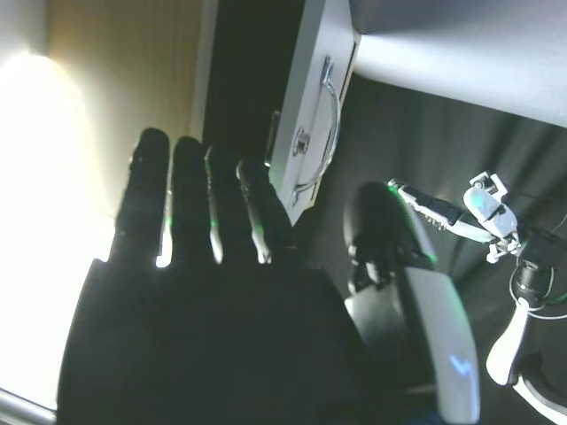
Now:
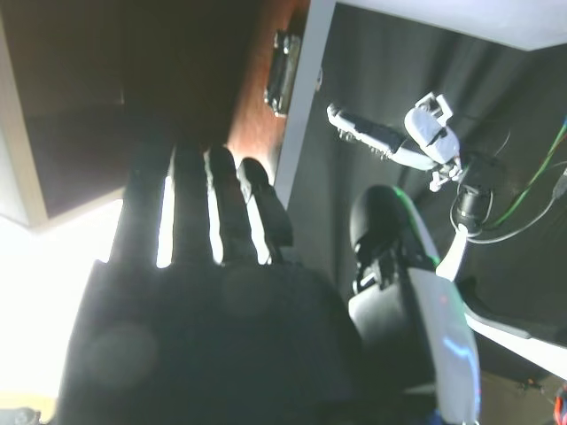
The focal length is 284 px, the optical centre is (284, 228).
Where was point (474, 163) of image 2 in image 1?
[532, 238]
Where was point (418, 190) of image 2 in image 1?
[474, 261]
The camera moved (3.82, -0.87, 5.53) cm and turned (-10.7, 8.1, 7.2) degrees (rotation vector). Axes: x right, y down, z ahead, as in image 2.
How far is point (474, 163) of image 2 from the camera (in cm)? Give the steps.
Match in image 1: (532, 238)
Lens distortion: too large to triangulate
Depth by eye ≈ 52.1 cm
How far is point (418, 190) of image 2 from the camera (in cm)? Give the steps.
Match in image 1: (474, 261)
Lens distortion: small
Without the rotation = (474, 261) rotated by (10.7, -8.1, -7.2) degrees = (420, 187)
Parallax in y = 187 - 190 = -3 px, too small to triangulate
Depth by eye ≈ 104.4 cm
